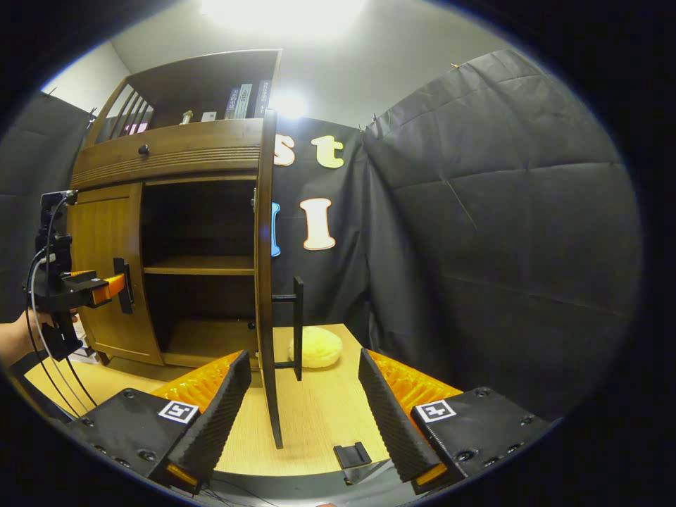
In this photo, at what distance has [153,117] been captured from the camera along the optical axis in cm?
54.8

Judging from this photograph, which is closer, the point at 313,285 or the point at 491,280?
the point at 491,280

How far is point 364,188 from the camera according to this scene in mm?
1247

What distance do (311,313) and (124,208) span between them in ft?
3.567

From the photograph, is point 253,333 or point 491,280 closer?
point 491,280

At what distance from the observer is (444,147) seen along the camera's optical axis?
665mm

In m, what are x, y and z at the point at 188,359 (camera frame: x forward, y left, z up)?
(0.431, 0.377, -0.316)

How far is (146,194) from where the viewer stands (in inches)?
14.74

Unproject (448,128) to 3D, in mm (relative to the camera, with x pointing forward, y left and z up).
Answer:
(629, -417, 504)

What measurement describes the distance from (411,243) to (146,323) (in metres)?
0.950

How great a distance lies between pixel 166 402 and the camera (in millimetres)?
52

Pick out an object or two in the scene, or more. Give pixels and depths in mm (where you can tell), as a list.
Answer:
- pale ceiling (345, 63)
- desk (317, 415): 413 mm
- bright ceiling light (282, 14)
- pale yellow round cushion (315, 346): 617 mm

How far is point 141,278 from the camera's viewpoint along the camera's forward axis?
1.126 ft

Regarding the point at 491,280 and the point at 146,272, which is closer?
the point at 146,272

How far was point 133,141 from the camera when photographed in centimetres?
29.9

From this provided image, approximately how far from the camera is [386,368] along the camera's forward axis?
115 millimetres

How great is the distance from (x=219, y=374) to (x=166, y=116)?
1.080m

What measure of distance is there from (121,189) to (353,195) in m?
1.131
